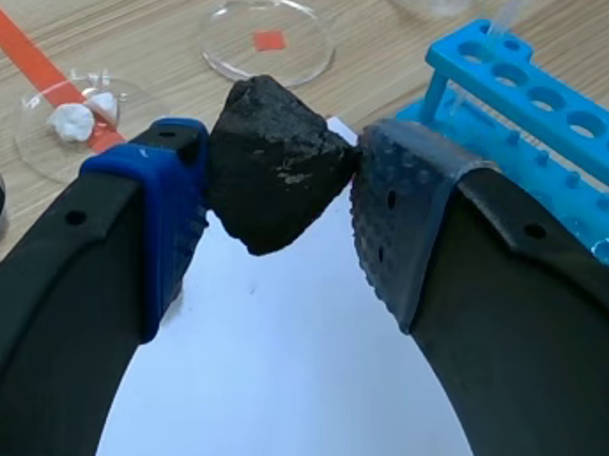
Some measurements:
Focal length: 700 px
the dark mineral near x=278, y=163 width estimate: 27 mm.
